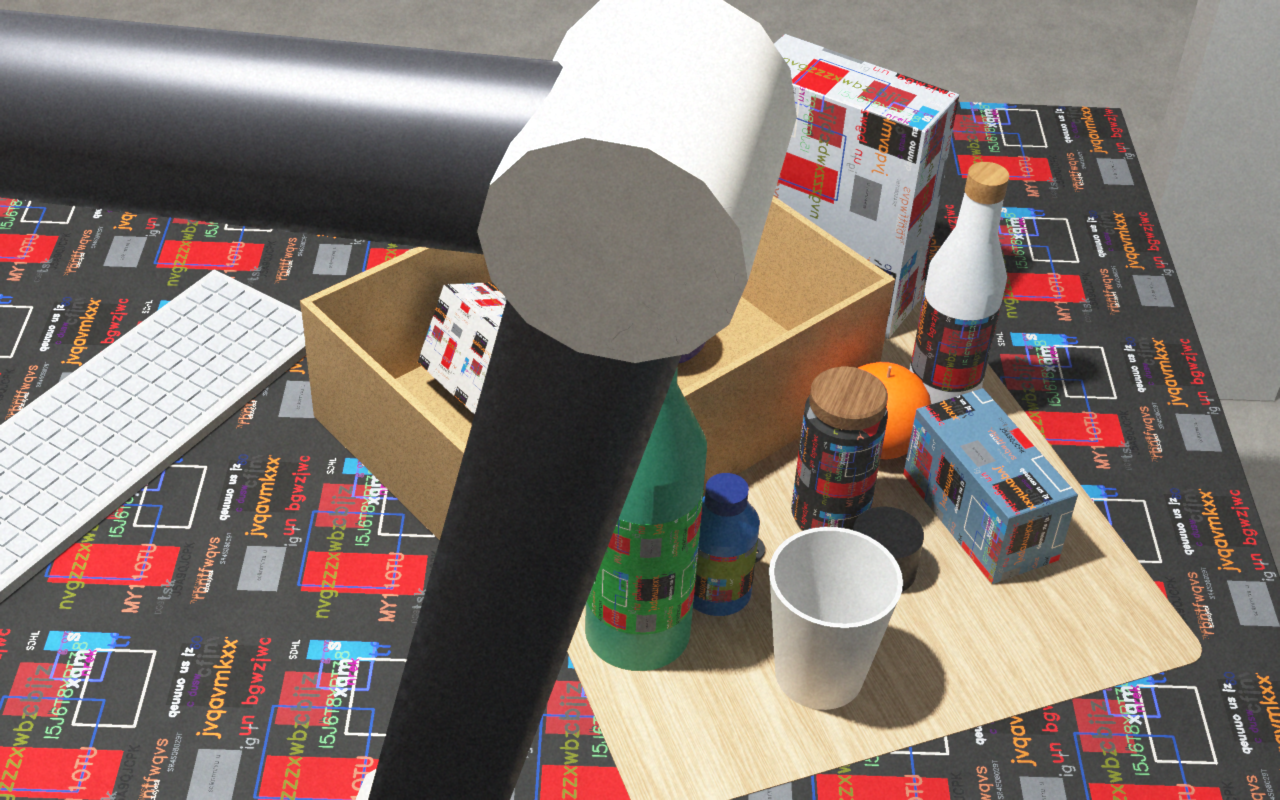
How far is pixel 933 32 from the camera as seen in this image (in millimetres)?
3608

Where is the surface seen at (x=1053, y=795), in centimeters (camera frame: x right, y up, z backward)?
(27.6, -26.4, -117.1)

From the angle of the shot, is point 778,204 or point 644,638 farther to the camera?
point 778,204

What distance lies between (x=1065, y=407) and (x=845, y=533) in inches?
13.57

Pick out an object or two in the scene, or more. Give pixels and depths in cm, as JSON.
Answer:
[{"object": "box", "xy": [989, 485], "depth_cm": 127.9}, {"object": "bottle", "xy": [964, 292], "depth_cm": 133.4}]

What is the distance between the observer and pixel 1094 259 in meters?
1.60

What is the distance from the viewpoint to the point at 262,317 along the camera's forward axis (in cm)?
147.7

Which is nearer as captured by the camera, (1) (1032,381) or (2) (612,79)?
(2) (612,79)

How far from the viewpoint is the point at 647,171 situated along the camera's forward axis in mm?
554

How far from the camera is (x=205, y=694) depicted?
3.953ft

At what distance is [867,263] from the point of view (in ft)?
4.56

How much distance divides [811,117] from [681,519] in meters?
0.43

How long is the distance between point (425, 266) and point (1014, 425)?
0.47 m

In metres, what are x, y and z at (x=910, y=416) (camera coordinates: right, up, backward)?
(0.209, -0.013, -1.353)

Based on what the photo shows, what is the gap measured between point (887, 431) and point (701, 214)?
81.4 cm

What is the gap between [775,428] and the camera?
138.0cm

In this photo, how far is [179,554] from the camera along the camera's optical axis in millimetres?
1298

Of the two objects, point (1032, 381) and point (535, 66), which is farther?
point (1032, 381)
